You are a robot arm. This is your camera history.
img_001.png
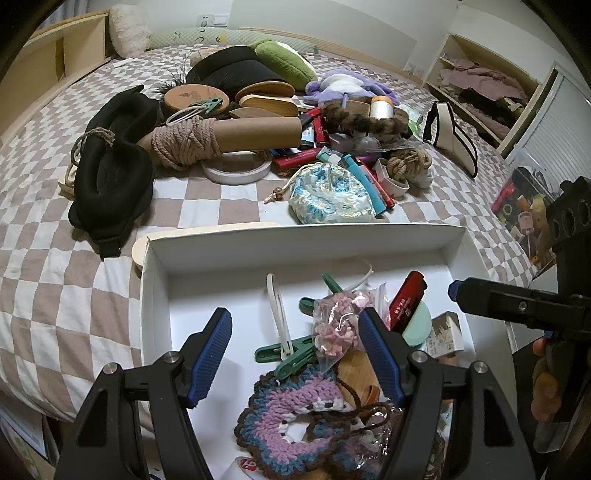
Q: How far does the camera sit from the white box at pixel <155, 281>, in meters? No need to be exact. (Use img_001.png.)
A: about 0.13 m
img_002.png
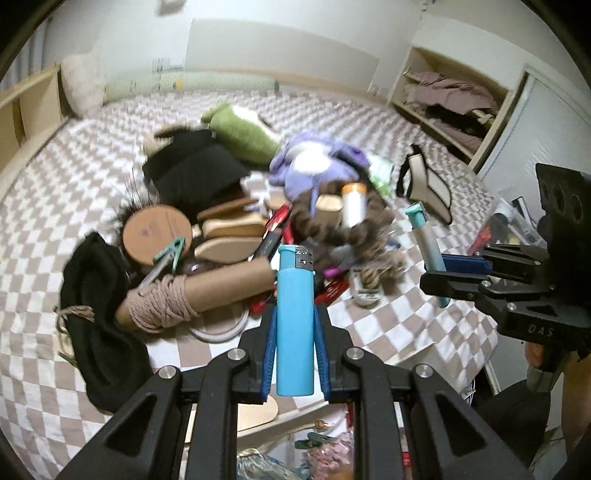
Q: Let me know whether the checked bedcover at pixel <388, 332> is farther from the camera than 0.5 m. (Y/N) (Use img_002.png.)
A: N
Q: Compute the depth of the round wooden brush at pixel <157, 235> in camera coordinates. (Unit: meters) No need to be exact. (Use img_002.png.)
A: about 0.26 m
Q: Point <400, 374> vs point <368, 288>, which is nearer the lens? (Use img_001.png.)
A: point <400, 374>
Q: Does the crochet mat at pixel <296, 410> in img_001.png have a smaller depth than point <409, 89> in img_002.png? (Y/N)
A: Y
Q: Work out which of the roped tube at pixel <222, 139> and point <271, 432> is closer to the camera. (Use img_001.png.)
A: point <271, 432>
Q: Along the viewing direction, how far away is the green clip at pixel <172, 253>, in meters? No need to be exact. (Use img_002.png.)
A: about 0.24 m
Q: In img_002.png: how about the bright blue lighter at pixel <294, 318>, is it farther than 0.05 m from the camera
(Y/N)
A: Y
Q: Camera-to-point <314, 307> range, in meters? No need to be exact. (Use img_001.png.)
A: about 0.15 m
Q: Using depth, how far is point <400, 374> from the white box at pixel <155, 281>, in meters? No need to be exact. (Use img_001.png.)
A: about 0.14 m
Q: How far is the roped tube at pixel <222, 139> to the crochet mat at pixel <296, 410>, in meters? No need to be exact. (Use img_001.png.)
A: about 0.26 m
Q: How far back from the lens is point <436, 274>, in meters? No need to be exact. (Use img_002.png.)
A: about 0.13 m
